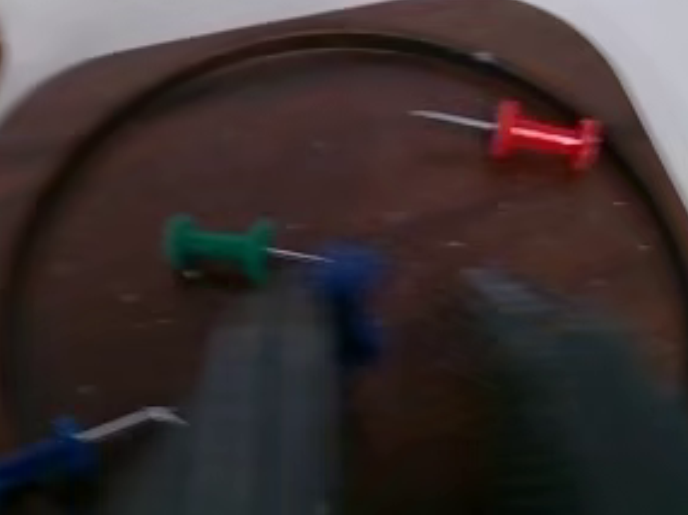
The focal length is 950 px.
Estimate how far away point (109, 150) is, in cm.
13.4
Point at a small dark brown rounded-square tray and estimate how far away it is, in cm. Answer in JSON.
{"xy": [301, 140], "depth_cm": 13.6}
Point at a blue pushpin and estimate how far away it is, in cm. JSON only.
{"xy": [61, 456], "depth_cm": 10.7}
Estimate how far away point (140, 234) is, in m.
0.13
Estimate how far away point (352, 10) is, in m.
0.15
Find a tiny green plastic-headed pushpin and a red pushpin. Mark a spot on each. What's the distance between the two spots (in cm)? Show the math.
Tiny green plastic-headed pushpin: at (196, 249), depth ≈ 12.3 cm
Red pushpin: at (516, 131), depth ≈ 13.2 cm
Offset in the image plane ≈ 4.7 cm
Depth offset = 13.2 - 12.3 = 0.9 cm
Distance = sqrt(offset in the image plane^2 + depth offset^2) = sqrt(4.7^2 + 0.9^2) = 4.8 cm
